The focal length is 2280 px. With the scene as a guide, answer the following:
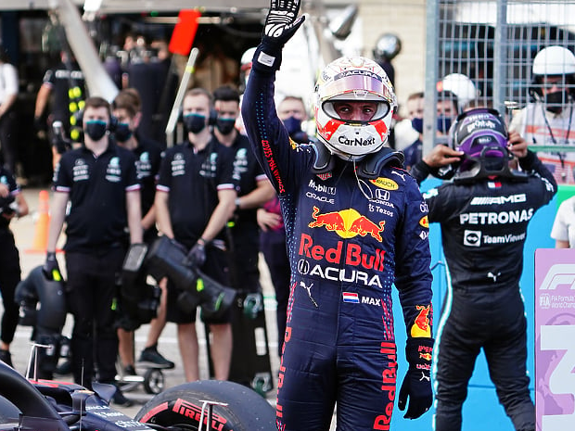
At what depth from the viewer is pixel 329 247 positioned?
847 cm

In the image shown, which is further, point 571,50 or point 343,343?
point 571,50

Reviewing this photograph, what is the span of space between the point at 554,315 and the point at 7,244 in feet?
26.3

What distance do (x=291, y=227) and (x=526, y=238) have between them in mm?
4435

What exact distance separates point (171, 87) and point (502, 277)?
22.4 meters

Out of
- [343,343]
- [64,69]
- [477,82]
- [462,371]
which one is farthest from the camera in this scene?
[64,69]

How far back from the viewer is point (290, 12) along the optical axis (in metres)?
8.17

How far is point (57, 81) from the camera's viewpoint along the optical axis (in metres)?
33.2

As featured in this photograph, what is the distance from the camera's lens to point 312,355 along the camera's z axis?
8336 mm

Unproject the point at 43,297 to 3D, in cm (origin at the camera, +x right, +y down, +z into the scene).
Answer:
(-168, 57, 1566)

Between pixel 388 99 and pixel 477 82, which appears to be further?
pixel 477 82

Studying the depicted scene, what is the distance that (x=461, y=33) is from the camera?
550 inches

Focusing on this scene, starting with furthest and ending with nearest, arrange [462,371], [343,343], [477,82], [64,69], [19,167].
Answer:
1. [19,167]
2. [64,69]
3. [477,82]
4. [462,371]
5. [343,343]

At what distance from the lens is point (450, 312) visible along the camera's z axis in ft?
39.4

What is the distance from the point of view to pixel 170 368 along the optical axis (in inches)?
671

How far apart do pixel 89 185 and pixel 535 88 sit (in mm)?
3316

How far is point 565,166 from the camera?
14754 millimetres

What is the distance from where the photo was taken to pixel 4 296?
55.6ft

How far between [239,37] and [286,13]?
113ft

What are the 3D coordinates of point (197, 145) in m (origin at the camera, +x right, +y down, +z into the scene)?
(-0.64, -0.49, 16.19)

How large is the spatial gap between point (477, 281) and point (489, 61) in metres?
3.12

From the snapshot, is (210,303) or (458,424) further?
(210,303)

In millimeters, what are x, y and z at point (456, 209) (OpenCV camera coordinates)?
(865, -28, 11662)
